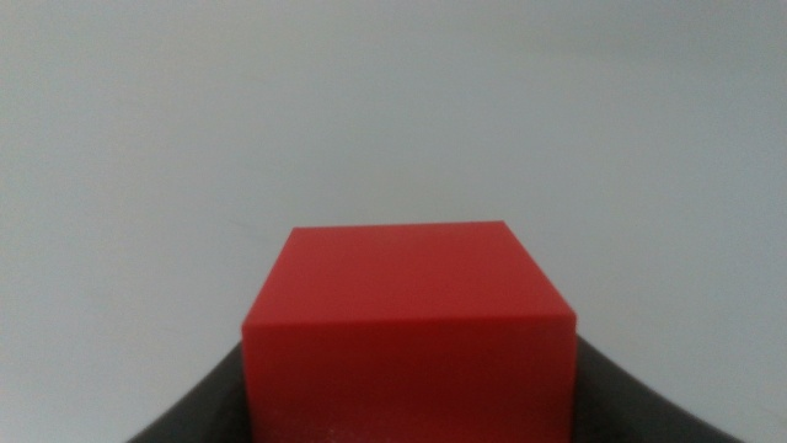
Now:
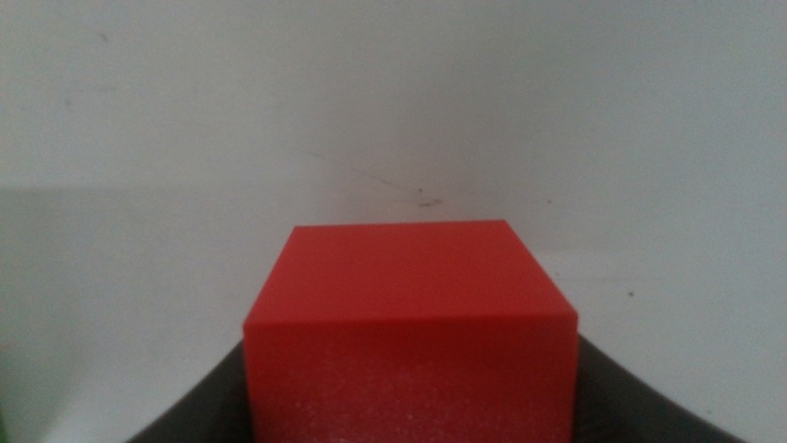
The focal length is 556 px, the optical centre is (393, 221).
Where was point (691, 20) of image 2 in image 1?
out of view
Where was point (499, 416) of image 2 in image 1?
moved
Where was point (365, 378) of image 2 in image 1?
moved
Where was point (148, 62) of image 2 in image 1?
[679, 336]
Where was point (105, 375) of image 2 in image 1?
out of view
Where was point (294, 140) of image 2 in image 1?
[746, 387]
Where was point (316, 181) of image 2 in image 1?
[753, 412]
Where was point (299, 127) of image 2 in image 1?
[751, 380]
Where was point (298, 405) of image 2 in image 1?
moved
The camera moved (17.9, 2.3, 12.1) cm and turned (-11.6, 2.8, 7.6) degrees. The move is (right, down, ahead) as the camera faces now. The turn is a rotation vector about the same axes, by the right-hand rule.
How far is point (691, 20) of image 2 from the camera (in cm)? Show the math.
In image 1: out of view, so can't triangulate
Estimated depth ≈ 15.7 cm
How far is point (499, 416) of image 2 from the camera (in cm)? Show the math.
In image 1: it moved, so can't triangulate
Estimated depth ≈ 8.9 cm
